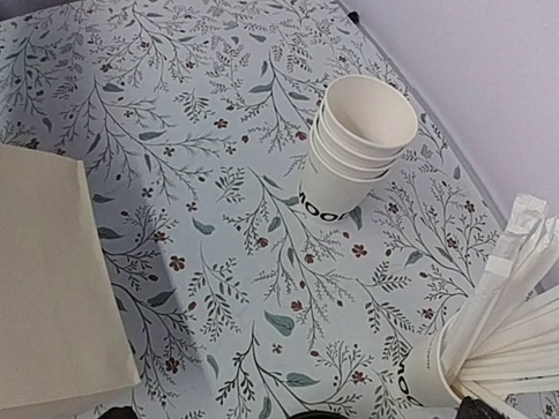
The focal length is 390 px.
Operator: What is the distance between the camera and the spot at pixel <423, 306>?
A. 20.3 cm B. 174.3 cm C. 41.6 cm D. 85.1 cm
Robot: C
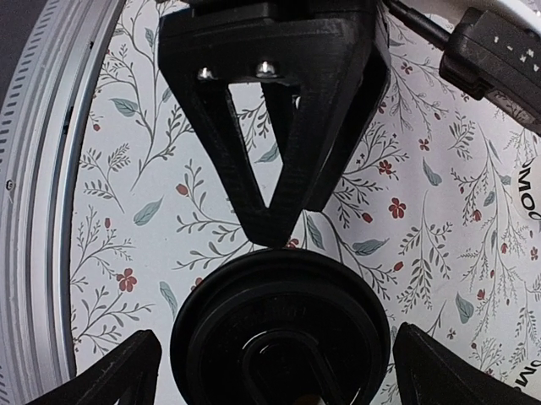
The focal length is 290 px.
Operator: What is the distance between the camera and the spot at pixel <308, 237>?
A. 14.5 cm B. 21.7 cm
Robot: B
